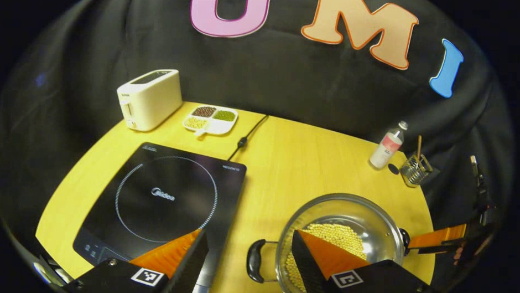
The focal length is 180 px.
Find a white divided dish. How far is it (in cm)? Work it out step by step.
Position in the image: (210, 119)
Edge pixels: (182, 122), (237, 118)
Size in the image = √((237 − 182)² + (122 − 118)²) = 55 px
Actual size ≈ 17.3 cm
Distance from the camera = focal length × actual size / size in the image = 180 × 17.3 / 55 = 56.6 cm
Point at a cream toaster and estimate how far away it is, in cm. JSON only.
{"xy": [149, 99], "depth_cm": 40.3}
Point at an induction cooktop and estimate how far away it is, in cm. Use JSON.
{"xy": [162, 206], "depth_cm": 25.8}
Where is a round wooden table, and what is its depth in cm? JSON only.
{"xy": [284, 167], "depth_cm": 43.0}
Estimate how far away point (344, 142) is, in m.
0.547
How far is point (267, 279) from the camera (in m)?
0.229
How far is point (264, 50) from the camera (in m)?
0.429
